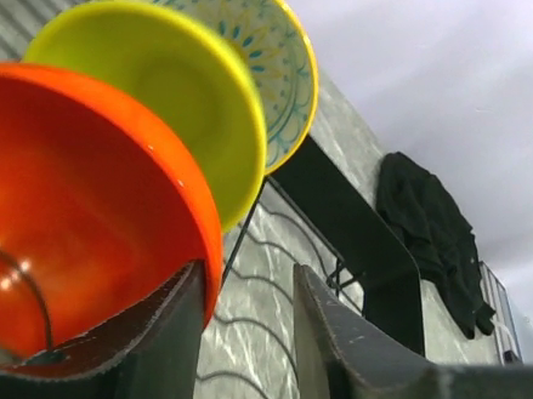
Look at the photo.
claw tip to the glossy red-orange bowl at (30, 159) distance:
0.089 m.
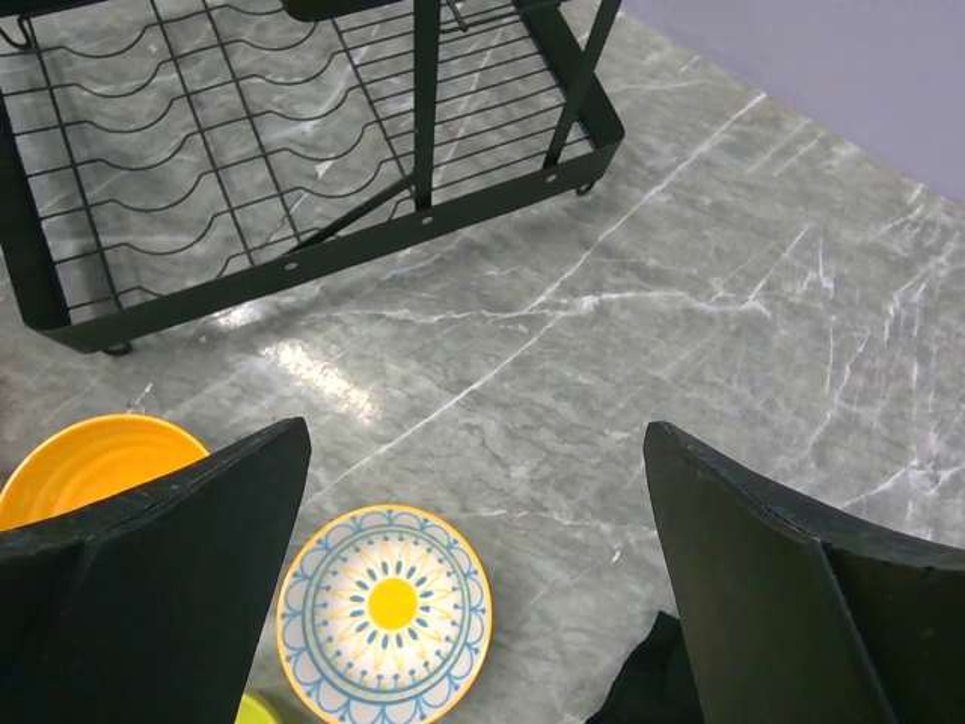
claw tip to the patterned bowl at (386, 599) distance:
0.277 m.
